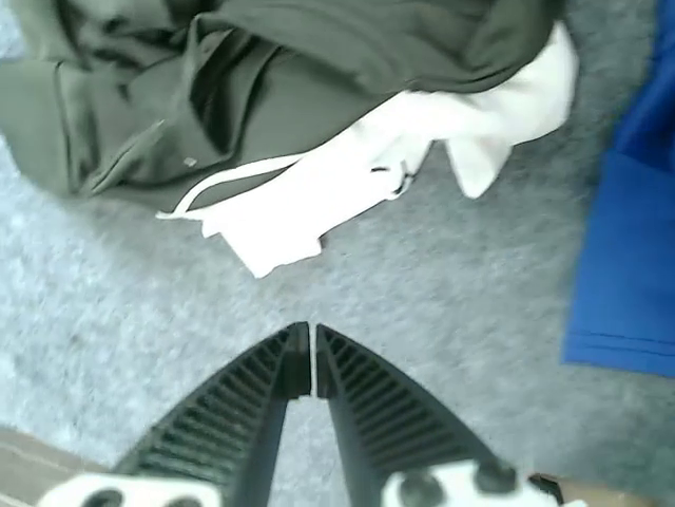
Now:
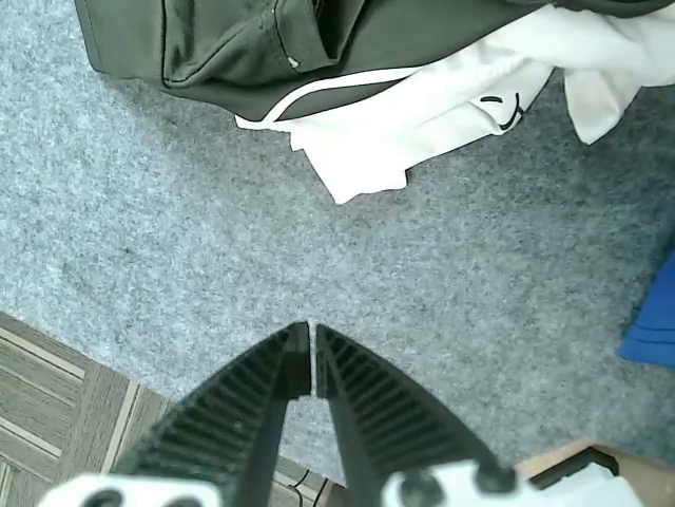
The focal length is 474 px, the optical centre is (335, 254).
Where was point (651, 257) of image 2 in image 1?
[555, 291]
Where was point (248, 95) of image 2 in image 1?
[158, 192]
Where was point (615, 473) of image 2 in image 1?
[558, 498]
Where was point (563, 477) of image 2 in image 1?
out of view
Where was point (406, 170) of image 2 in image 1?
[320, 237]
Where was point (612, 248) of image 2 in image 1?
[519, 286]
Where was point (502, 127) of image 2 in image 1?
[395, 192]
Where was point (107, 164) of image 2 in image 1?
[45, 259]
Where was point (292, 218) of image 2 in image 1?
[224, 291]
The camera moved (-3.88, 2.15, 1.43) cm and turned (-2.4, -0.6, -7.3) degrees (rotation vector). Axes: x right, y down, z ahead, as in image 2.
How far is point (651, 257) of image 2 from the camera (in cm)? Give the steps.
Match in image 1: (555, 291)
Lens distortion: small
With the camera's turn undone = (555, 291) rotated by (2.4, 0.6, 7.3) degrees = (555, 299)
Disparity in x = 555 − 651 = -96 px
Pixels from centre = 555 − 335 = 220 px
Depth = (focal length × move right − pixels from centre × move ahead) / disparity = (474 × (-3.88) − 220 × 1.43) / (-96) = (-1839.12 − 314.6) / (-96) = -2153.72 / (-96) = 22.4 cm
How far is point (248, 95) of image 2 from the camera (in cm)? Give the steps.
Match in image 1: (158, 192)
Lens distortion: small
With the camera's turn undone = (158, 192) rotated by (2.4, 0.6, 7.3) degrees = (173, 150)
Disparity in x = 173 − 248 = -75 px
Pixels from centre = 173 − 335 = -162 px
Depth = (focal length × move right − pixels from centre × move ahead) / disparity = (474 × (-3.88) − (-162) × 1.43) / (-75) = (-1839.12 − (-231.66)) / (-75) = -1607.46 / (-75) = 21.4 cm
